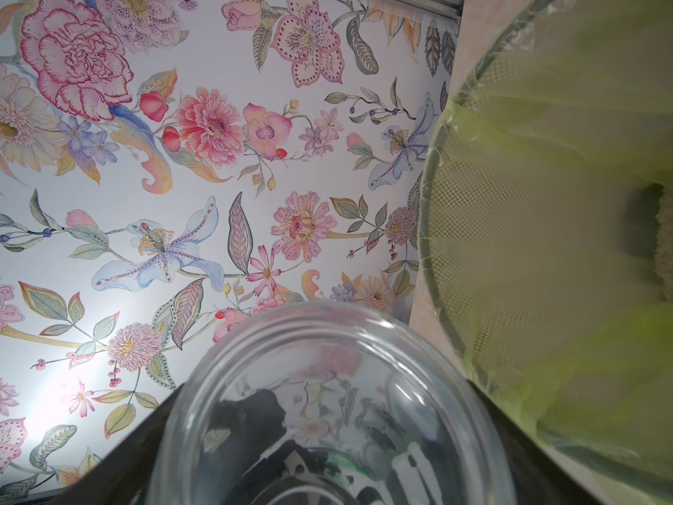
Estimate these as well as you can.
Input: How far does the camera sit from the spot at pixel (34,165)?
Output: I'd estimate 17.5 in.
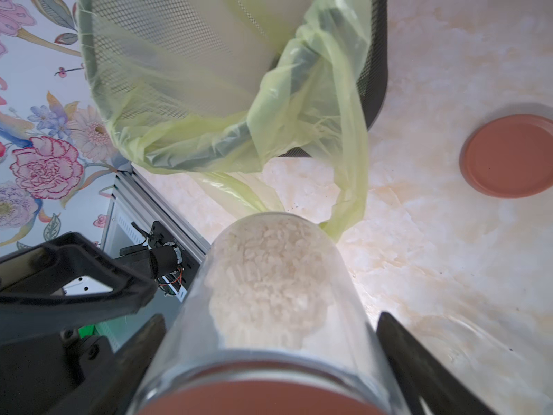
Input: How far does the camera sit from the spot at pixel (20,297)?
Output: I'd estimate 3.7 in.
